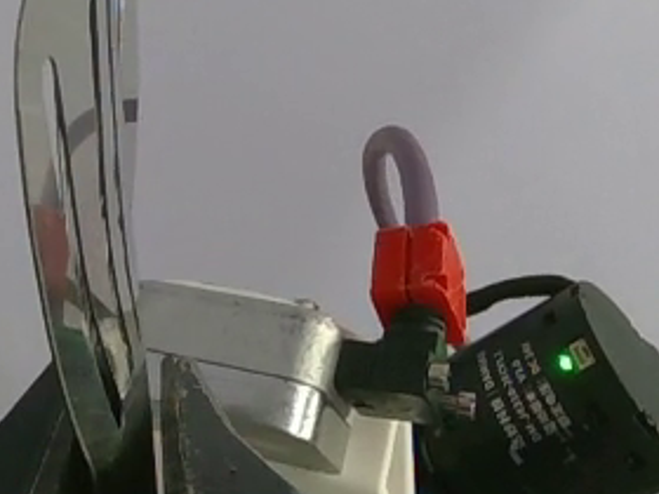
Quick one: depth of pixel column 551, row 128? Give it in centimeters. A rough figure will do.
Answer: 84 cm.
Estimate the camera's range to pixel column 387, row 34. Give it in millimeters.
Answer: 818 mm.
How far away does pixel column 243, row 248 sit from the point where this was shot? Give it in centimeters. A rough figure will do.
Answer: 85 cm.
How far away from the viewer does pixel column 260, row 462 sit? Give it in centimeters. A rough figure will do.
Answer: 10 cm.
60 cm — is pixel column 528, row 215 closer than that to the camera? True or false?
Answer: False.
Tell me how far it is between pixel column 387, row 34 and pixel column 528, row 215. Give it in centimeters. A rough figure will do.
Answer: 21 cm.
